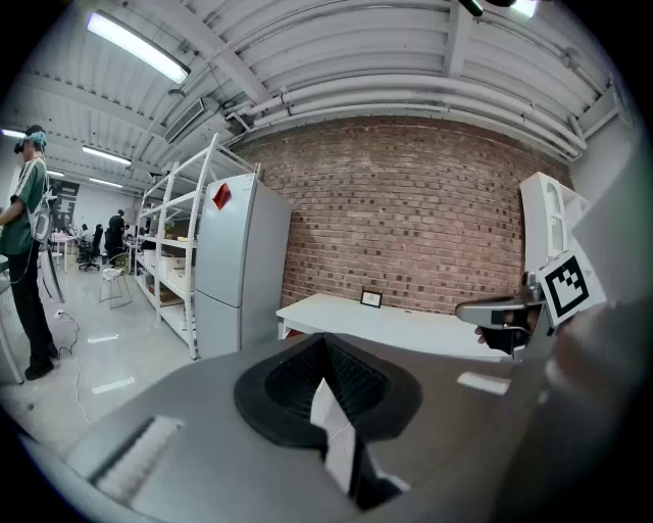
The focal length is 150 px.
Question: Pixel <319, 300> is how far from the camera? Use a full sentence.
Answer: Pixel <319, 300> sits 44 in from the camera.

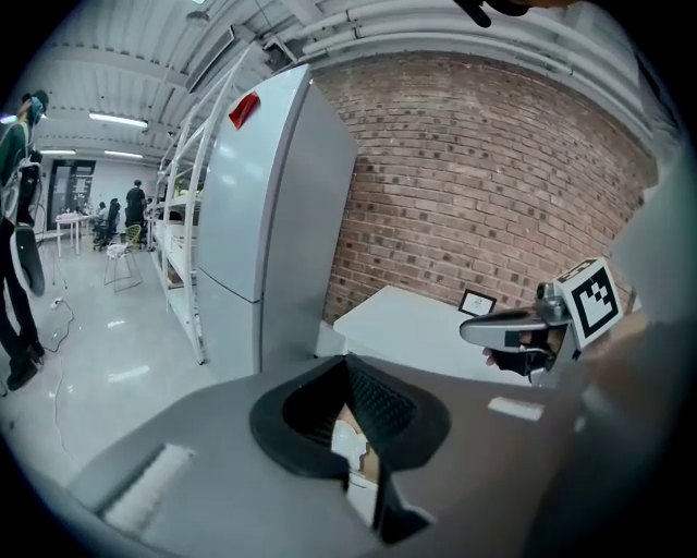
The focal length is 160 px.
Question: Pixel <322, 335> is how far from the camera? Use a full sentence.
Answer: Pixel <322, 335> sits 44 in from the camera.

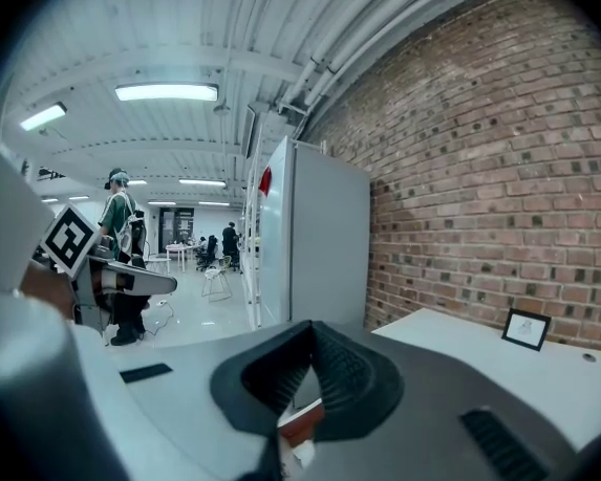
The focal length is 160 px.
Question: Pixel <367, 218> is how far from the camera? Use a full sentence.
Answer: Pixel <367, 218> sits 35 in from the camera.

